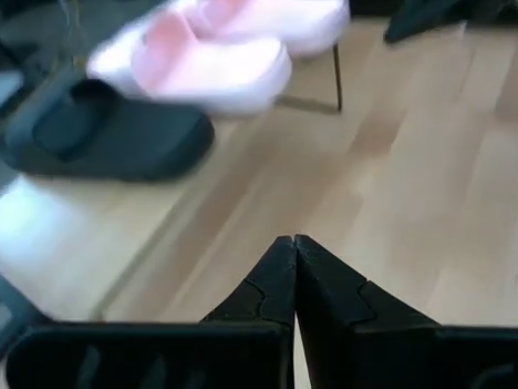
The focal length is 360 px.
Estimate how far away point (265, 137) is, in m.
0.519
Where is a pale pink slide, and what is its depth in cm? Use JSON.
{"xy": [306, 18], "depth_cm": 34.4}
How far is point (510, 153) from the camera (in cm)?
39.7
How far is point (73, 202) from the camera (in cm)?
31.3
